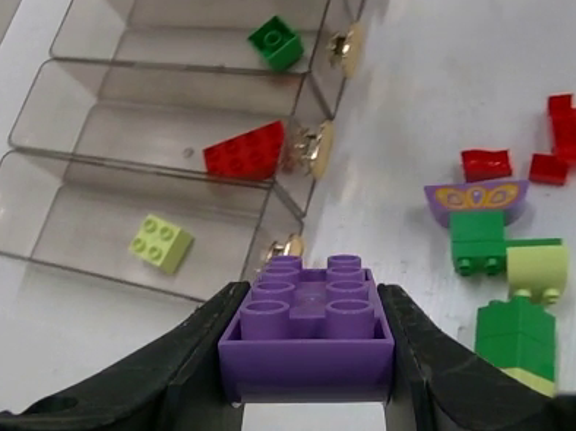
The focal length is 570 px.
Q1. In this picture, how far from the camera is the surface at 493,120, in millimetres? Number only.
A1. 392

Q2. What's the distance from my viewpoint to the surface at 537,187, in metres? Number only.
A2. 0.364

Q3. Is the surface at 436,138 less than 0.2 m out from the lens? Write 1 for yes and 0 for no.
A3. 0

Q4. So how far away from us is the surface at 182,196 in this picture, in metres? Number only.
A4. 0.427

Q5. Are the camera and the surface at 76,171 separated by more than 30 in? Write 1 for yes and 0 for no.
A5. 0

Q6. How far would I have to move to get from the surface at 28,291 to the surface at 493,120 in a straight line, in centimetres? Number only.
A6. 37.7

